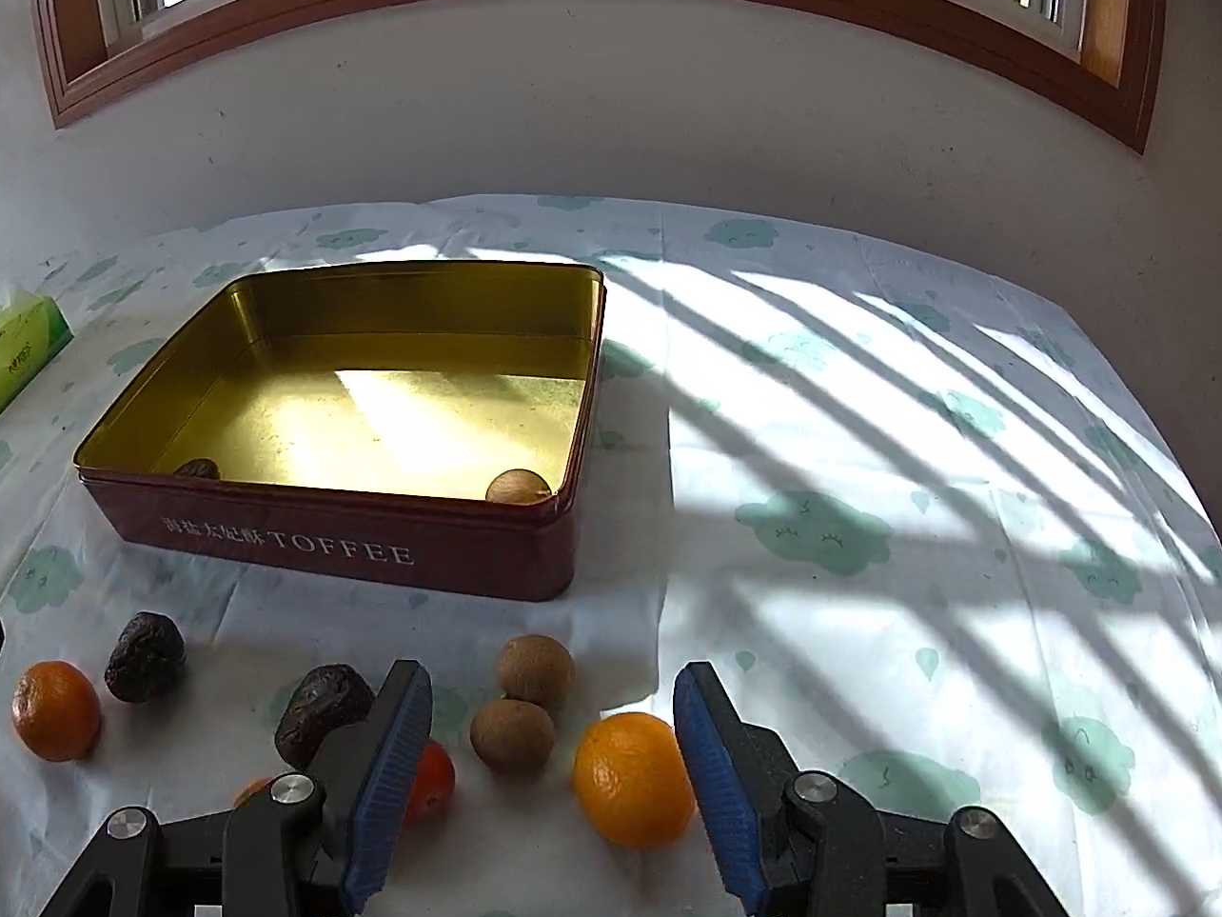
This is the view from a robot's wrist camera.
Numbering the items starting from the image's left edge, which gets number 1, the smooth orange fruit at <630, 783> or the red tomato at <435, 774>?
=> the red tomato
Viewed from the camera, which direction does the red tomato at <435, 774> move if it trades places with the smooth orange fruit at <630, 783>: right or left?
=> right
